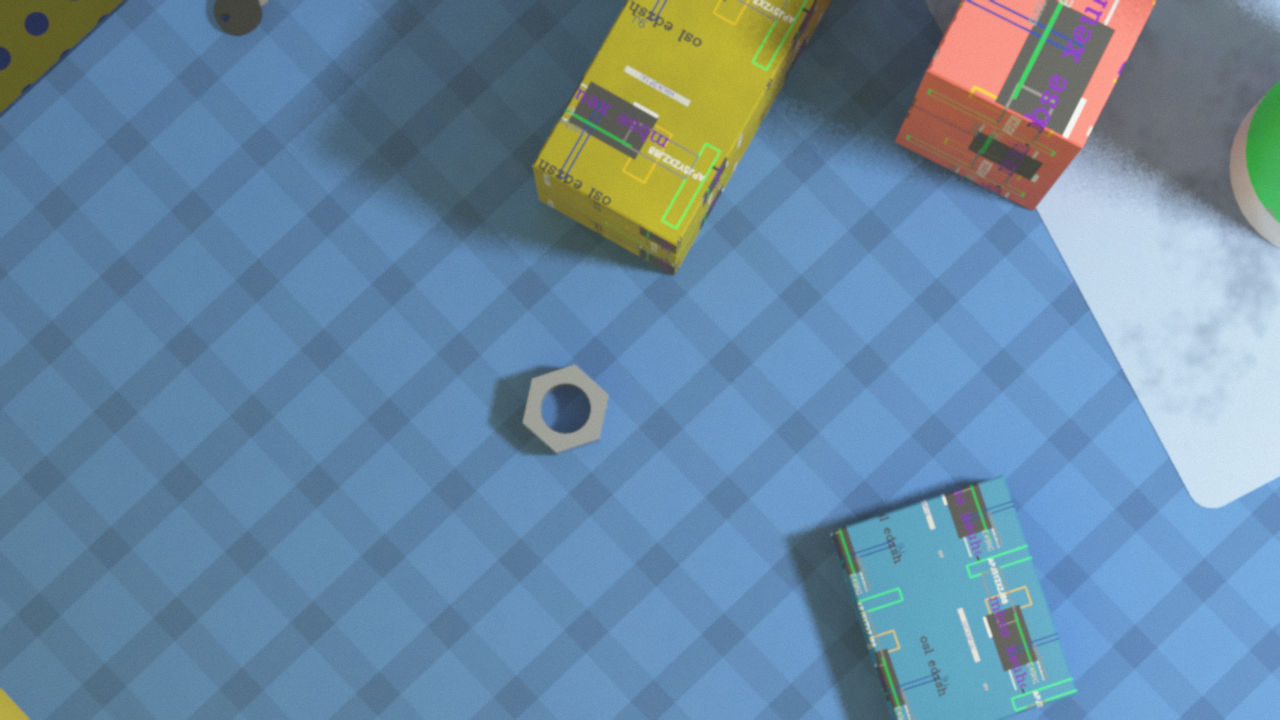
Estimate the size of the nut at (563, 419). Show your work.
Actual size ≈ 3.7 cm
Edges: (556, 454), (575, 365)
Size in the image = sqrt((575 - 556)^2 + (454 - 365)^2) = 91 px
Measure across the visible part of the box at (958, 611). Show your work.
Actual size ≈ 7.5 cm
Edges: (866, 642), (1040, 584)
Size in the image = sqrt((1040 - 866)^2 + (642 - 584)^2) = 183 px
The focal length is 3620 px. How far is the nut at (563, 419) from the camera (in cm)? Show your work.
Depth = focal length * actual size / size in the image = 3620 * 3.7 / 91 = 147.2 cm
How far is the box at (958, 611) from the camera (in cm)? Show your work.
Depth = focal length * actual size / size in the image = 3620 * 7.5 / 183 = 148.4 cm
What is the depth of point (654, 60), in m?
1.418
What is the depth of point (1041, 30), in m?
1.346
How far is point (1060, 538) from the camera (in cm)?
149.7
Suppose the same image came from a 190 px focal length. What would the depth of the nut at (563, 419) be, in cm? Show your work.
Depth = focal length * actual size / size in the image = 190 * 3.7 / 91 = 7.7 cm
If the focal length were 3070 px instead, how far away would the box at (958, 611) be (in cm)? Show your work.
Depth = focal length * actual size / size in the image = 3070 * 7.5 / 183 = 125.8 cm
